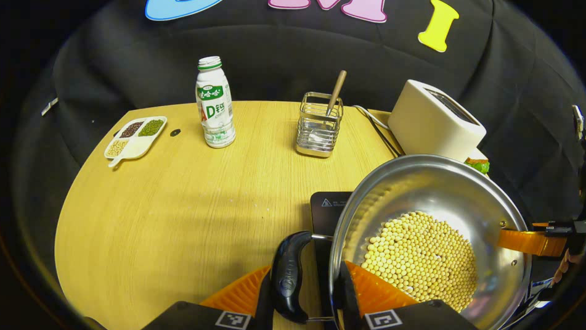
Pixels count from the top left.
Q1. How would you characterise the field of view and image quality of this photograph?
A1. Wide-angle, with darkened corners and fairly clear focus.

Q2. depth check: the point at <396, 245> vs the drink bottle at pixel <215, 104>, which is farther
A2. drink bottle at pixel <215, 104>

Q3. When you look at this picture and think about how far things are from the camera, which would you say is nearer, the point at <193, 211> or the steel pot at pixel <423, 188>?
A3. steel pot at pixel <423, 188>

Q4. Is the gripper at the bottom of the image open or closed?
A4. The gripper is open, with its orange fingers apart on either side of the black handle.

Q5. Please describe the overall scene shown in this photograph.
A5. A light wooden table stands before a dark cloth backdrop bearing colourful cut-out letters. On the table are a white bottle, a divided dish of small grains or beans, a wire container and a white appliance. In the foreground, a gripper with orange fingertips is at the black handle of a metal pan holding pale yellow beans.

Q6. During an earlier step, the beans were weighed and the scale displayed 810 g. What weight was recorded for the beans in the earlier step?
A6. The recorded weight of the beans was 810 g.

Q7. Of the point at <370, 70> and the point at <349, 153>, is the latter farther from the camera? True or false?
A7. False

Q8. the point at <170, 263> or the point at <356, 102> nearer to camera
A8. point at <170, 263>

